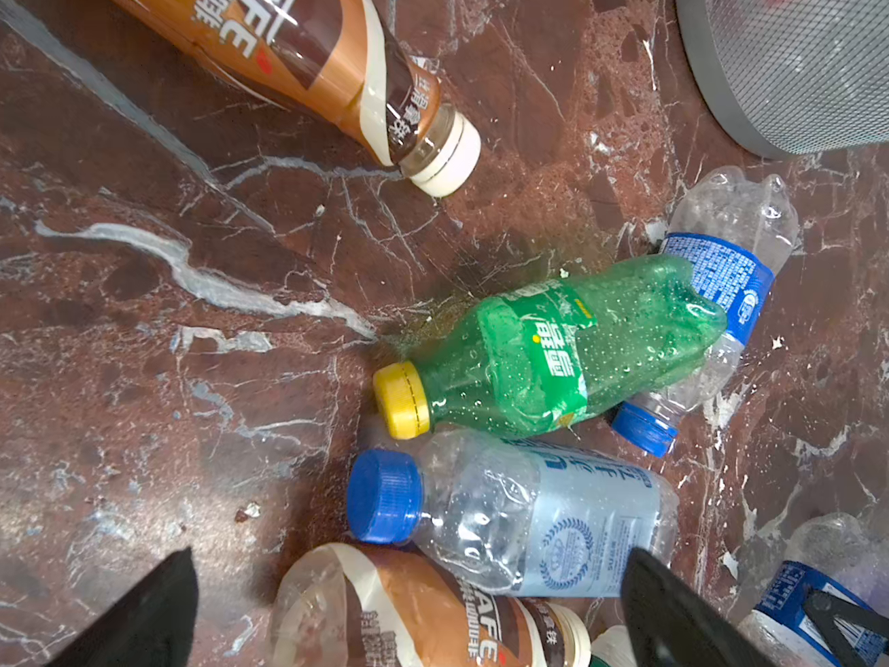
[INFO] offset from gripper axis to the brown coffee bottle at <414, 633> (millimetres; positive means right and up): [3, -73]
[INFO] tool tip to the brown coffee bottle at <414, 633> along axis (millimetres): 34
